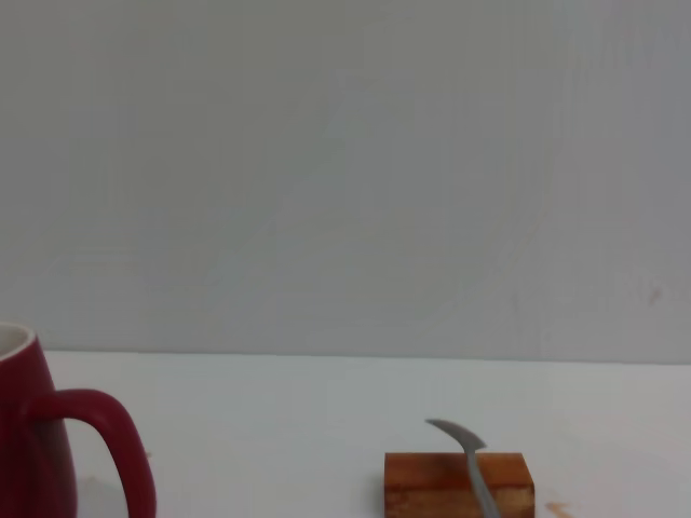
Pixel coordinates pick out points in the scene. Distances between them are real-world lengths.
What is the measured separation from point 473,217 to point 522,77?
9.4 centimetres

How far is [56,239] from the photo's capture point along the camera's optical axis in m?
0.481

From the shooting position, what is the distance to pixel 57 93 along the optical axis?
1.472 feet

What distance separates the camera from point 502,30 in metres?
0.408

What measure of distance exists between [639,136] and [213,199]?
0.284m

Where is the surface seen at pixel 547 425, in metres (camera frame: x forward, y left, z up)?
(0.362, -0.107, -0.091)

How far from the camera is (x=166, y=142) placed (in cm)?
45.1

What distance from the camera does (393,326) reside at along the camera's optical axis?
1.543 feet

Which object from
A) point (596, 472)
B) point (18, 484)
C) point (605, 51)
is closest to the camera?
point (18, 484)

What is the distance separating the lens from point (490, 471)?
272 mm

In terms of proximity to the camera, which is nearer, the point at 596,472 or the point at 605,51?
the point at 596,472

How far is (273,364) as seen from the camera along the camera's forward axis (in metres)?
0.469

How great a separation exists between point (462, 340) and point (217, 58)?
0.836 feet

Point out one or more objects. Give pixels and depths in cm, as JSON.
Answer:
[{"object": "red cup", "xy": [44, 453], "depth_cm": 23.1}, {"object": "orange-brown block", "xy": [460, 484], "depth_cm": 26.6}]

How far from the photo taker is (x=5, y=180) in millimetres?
472

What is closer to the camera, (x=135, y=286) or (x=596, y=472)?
(x=596, y=472)

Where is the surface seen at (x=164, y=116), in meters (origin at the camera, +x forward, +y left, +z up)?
(0.446, 0.128, 0.098)

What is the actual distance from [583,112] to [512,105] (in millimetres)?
44
